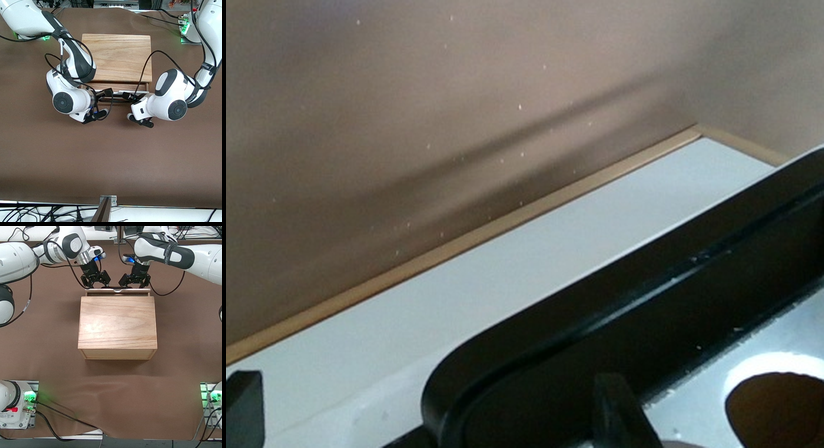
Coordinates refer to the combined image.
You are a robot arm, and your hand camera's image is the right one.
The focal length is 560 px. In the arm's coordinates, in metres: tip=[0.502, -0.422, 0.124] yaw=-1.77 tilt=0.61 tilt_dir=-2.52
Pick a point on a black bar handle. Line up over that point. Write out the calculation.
Black bar handle: pixel (646, 300)
Where the gripper would land: (429, 385)
Error right in the image ≈ 0.059 m
Error up in the image ≈ 0.025 m
Image right, in the arm's axes = (cos(yaw), sin(yaw)) = (cos(-1.77), sin(-1.77)) = (-0.198, -0.980)
Image up, in the arm's axes = (-sin(yaw), cos(yaw)) = (0.980, -0.198)
Move = error right · image right + error up · image up = 0.059 · (-0.198, -0.980) + 0.025 · (0.980, -0.198) = (0.013, -0.063) m
Goal = tip + move = (0.502, -0.422) + (0.013, -0.063) = (0.515, -0.485) m
Distance to move = √(0.013² + (-0.063)²) = 0.064 m
Already lined up (within 0.02 m)? 0.064 ≥ 0.02, so no
